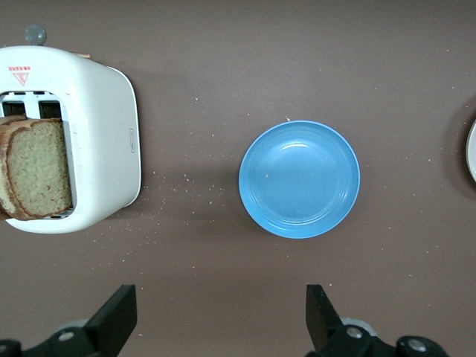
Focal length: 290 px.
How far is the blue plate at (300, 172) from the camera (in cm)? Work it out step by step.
True size ≈ 19.9 cm
Opposite edges: (239, 179), (359, 179)
Size in pixels = 359 - 239 = 120 px
Distance = focal length × true size / size in pixels = 290 × 19.9 / 120 = 48.1 cm
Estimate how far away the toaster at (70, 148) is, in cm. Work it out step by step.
True size ≈ 21.1 cm
Opposite edges: (64, 50), (76, 231)
Size in pixels = √((76 - 64)² + (231 - 50)²) = 181 px
Distance = focal length × true size / size in pixels = 290 × 21.1 / 181 = 33.8 cm
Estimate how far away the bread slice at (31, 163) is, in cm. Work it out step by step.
True size ≈ 10.3 cm
Opposite edges: (26, 120), (38, 218)
Size in pixels = √((38 - 26)² + (218 - 120)²) = 99 px
Distance = focal length × true size / size in pixels = 290 × 10.3 / 99 = 30.2 cm
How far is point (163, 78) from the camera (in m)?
0.470
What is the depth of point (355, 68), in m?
0.463
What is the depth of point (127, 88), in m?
0.442
